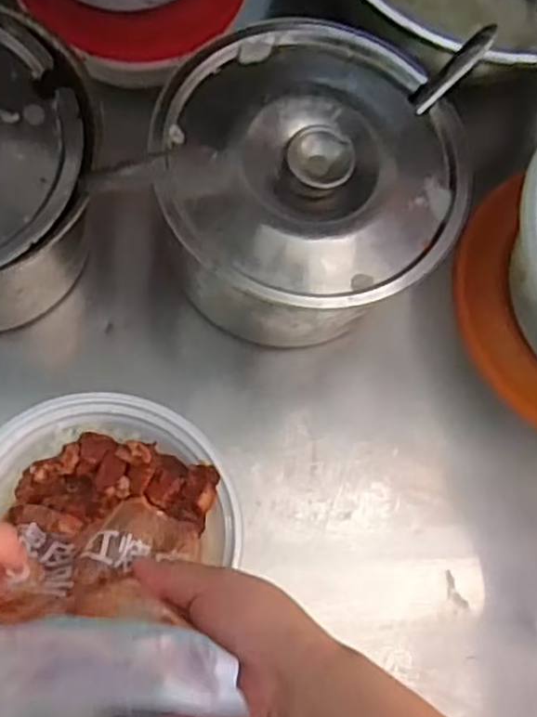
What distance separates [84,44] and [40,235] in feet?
0.60

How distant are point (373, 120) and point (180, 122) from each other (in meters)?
0.12

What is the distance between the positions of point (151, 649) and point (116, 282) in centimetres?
44.3

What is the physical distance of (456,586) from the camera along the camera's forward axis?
0.48 meters

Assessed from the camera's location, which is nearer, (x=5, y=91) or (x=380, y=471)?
(x=5, y=91)

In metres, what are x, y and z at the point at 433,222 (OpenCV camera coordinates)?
(0.100, -0.080, 0.467)

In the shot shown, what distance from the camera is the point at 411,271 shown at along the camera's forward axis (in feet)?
1.48

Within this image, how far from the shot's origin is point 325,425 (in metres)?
0.51

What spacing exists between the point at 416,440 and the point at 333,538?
9.5 centimetres

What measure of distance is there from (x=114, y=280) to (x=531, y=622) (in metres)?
0.45

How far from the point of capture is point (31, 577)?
33.0 centimetres

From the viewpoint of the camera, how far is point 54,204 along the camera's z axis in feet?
1.40

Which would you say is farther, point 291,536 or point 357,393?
point 357,393

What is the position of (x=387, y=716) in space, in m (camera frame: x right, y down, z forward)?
(0.047, 0.140, 0.264)

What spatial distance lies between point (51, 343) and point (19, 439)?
0.12 metres

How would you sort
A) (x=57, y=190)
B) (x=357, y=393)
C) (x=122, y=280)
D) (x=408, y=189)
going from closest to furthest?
1. (x=57, y=190)
2. (x=408, y=189)
3. (x=357, y=393)
4. (x=122, y=280)

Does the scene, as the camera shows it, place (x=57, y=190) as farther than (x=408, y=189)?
No

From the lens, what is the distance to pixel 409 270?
45.0cm

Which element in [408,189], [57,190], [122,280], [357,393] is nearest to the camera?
[57,190]

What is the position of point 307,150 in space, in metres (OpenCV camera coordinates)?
(0.022, -0.123, 0.462)

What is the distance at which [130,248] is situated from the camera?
2.116ft

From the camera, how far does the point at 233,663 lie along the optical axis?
281mm

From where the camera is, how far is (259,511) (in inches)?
18.81
